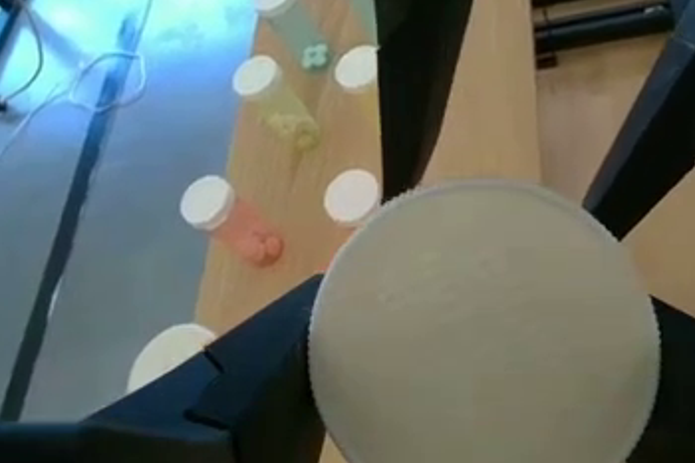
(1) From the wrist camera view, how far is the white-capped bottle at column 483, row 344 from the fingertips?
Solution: 1.6 centimeters
